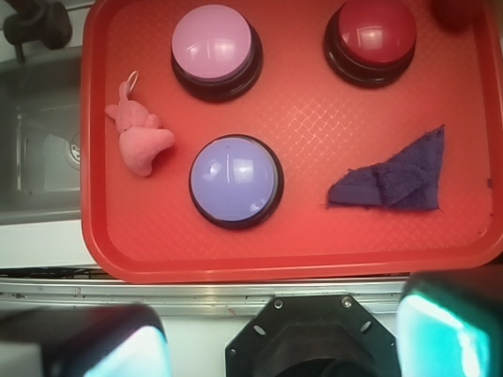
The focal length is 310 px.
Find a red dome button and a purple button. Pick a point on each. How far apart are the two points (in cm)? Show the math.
Red dome button: pixel (371, 31), depth ≈ 26.7 cm
Purple button: pixel (236, 177), depth ≈ 26.0 cm
Difference in the image plane ≈ 17.6 cm
Depth difference = 26.7 - 26.0 = 0.7 cm
Straight-line distance = sqrt(difference in the image plane^2 + depth difference^2) = sqrt(17.6^2 + 0.7^2) = 17.6 cm
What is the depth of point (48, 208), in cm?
28.8
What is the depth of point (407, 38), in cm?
27.0
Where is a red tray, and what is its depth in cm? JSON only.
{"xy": [301, 253], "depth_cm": 29.2}
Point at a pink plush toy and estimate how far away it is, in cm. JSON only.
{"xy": [139, 137], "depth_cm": 25.9}
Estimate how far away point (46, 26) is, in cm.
27.2
